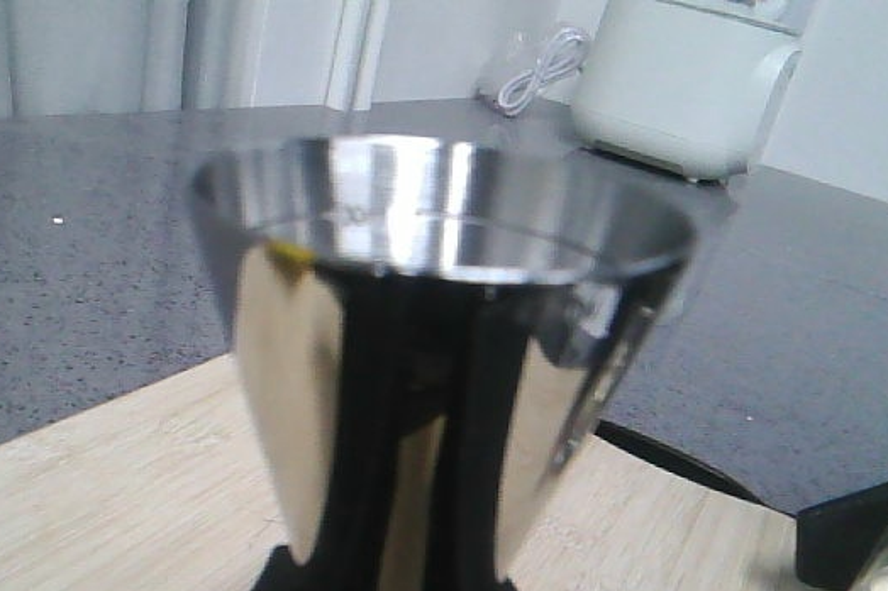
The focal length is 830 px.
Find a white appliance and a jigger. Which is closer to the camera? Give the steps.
White appliance: at (683, 80), depth ≈ 86.5 cm
Jigger: at (446, 309), depth ≈ 5.8 cm
Depths: 5.8 < 86.5
Answer: jigger
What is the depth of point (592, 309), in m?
0.062
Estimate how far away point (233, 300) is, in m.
0.068
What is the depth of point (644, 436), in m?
0.318
